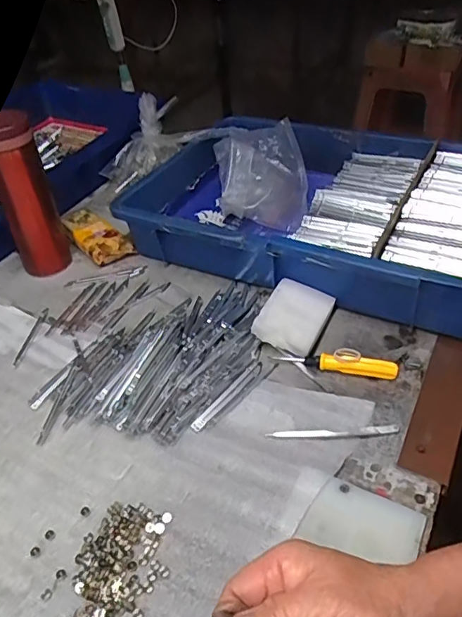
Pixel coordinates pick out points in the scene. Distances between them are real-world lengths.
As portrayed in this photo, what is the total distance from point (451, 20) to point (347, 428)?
57.83 inches

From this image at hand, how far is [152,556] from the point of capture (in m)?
0.364

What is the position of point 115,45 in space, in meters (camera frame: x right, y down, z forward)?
(-0.388, -0.886, 1.724)

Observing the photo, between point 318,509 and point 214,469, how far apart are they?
0.087m

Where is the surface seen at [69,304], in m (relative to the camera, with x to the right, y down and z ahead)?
(-0.182, -0.005, 0.581)

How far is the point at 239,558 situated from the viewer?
0.353 meters

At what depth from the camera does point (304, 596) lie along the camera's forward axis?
0.259 m

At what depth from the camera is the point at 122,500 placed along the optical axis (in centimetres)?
39.7

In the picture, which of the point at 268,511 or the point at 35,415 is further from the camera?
the point at 35,415

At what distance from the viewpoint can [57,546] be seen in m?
0.375

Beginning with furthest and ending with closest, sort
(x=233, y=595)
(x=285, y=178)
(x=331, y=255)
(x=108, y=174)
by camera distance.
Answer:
(x=108, y=174) → (x=285, y=178) → (x=331, y=255) → (x=233, y=595)

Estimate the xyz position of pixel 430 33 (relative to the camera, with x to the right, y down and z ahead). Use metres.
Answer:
(0.539, -0.744, 1.381)

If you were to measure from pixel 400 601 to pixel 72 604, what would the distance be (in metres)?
0.215

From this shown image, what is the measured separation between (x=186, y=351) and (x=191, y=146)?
1.109 feet

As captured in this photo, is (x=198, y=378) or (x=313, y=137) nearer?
(x=198, y=378)

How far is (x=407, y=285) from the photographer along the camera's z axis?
453 millimetres

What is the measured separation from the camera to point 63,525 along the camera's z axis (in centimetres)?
38.7

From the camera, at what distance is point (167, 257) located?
1.996 ft

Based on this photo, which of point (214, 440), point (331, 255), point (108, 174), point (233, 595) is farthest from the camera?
point (108, 174)

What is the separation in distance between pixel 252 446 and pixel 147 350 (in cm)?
13.5

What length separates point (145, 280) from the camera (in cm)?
60.3

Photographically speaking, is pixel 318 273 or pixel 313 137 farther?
pixel 313 137

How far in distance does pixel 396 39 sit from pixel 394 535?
1.451m
